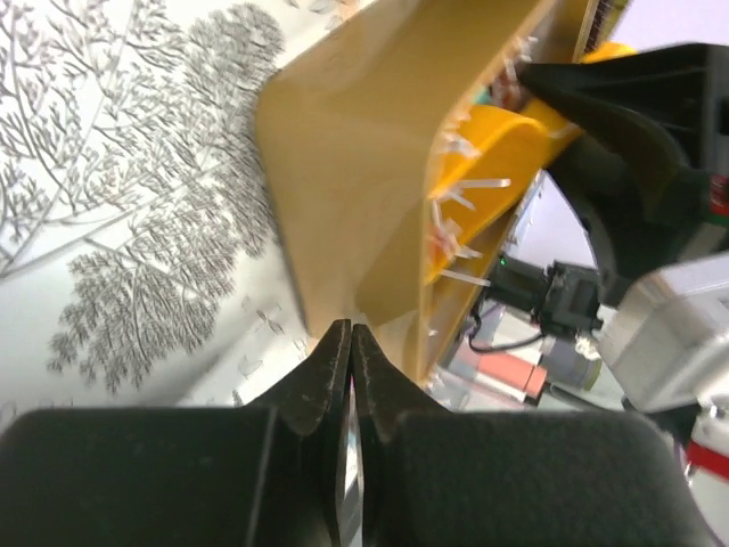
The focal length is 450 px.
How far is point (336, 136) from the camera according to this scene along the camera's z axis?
104mm

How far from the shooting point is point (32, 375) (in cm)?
8.7

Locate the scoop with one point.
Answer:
(501,148)

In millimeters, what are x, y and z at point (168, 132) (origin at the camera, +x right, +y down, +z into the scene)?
(-40, -31, 94)

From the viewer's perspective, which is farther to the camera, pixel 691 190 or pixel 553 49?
pixel 553 49

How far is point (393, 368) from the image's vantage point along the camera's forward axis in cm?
10.0

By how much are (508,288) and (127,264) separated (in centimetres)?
50.8

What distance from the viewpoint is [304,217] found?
0.420ft

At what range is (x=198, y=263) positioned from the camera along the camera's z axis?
0.116 metres

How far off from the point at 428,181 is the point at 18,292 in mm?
82

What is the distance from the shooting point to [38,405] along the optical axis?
9.0 centimetres

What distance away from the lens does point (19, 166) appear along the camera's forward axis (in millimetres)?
72

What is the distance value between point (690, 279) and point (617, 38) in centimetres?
62.1

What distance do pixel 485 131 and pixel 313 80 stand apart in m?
0.079

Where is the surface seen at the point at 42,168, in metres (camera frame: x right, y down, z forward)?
(-0.053, -0.019, 0.075)

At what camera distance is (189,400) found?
5.24 inches

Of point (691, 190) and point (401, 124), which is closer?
point (401, 124)

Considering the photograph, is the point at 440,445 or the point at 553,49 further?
the point at 553,49
